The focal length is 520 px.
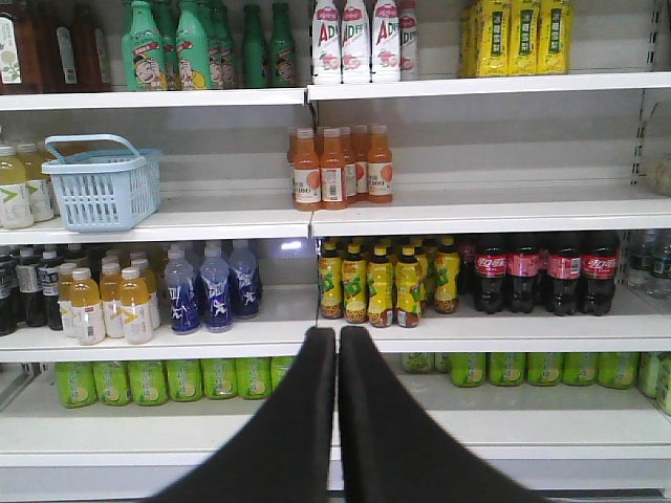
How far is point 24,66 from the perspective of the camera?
1131mm

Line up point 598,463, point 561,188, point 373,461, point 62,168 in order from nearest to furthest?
point 373,461 → point 62,168 → point 598,463 → point 561,188

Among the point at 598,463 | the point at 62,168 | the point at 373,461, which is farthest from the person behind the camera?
the point at 598,463

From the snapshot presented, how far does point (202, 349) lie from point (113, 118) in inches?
27.45

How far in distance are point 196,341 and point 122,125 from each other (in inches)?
25.49

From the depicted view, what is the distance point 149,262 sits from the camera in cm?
135.8

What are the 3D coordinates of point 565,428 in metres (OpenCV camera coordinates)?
(0.574, 0.471, 1.291)

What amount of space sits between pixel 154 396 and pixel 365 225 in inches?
30.81

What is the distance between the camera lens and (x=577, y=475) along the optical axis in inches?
50.03

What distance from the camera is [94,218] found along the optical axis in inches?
44.61

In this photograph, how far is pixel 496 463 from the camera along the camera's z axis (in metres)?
1.253

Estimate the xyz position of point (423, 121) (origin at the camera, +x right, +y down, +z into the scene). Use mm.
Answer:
(248, -320, 1429)

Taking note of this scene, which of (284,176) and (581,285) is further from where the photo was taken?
(284,176)

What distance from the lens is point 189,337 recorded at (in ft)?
4.224

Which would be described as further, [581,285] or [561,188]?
[561,188]

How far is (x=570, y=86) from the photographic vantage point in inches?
41.79

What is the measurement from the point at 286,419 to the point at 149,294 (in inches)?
50.66

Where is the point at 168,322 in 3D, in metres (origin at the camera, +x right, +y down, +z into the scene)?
(-0.430, 0.223, 1.364)

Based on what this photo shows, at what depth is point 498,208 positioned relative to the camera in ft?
4.049

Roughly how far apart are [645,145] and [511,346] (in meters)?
0.559

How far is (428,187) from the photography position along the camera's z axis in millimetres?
1472

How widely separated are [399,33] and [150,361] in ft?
3.474
